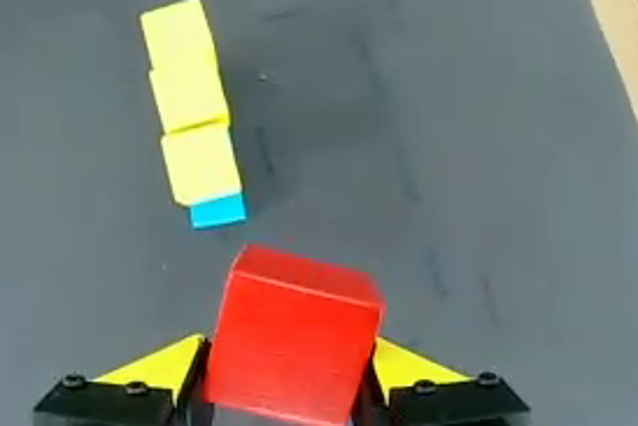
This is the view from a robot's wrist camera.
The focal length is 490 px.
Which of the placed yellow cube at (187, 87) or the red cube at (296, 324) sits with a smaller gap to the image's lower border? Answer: the red cube
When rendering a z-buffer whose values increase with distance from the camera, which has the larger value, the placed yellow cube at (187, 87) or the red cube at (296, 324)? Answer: the placed yellow cube
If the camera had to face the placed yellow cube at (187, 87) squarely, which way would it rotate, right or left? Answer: left
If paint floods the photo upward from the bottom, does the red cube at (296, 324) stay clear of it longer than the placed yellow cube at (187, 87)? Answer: no
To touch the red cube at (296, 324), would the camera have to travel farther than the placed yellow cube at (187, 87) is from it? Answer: no
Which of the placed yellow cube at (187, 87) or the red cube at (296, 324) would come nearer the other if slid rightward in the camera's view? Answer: the placed yellow cube
